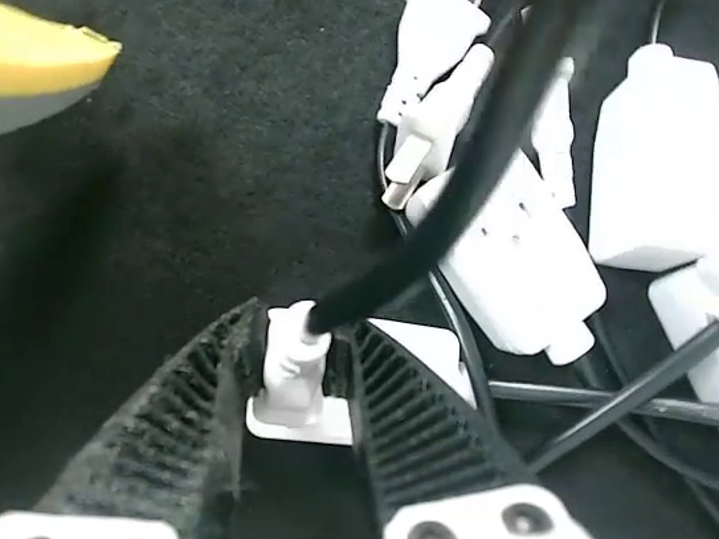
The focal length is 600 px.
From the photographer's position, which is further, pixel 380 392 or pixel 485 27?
pixel 485 27

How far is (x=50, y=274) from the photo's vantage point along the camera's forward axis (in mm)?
150

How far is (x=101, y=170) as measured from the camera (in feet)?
0.504

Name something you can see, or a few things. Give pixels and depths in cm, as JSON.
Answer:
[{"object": "loose plug", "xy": [438, 17], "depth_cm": 15.7}, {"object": "squarer white block", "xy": [657, 159], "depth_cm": 14.1}, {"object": "white two-prong plug", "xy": [294, 379], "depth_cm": 12.2}, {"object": "long white outlet block", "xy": [521, 258], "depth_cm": 14.2}]

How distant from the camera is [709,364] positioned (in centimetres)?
15.2

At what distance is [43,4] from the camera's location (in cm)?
15.7

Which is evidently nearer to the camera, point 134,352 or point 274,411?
point 274,411

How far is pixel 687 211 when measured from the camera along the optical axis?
5.56 inches

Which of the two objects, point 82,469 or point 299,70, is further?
point 299,70

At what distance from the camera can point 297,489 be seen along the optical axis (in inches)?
5.89

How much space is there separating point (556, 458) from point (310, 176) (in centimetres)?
9.4

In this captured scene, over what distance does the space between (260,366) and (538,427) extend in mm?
77

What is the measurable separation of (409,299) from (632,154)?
0.063 m

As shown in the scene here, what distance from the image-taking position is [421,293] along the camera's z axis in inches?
6.19

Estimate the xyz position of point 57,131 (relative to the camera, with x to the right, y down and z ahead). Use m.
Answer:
(-0.079, -0.036, 0.154)

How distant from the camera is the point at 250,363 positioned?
118 mm

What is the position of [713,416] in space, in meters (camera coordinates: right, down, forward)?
(0.084, 0.035, 0.149)

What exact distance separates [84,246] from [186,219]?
0.026 metres
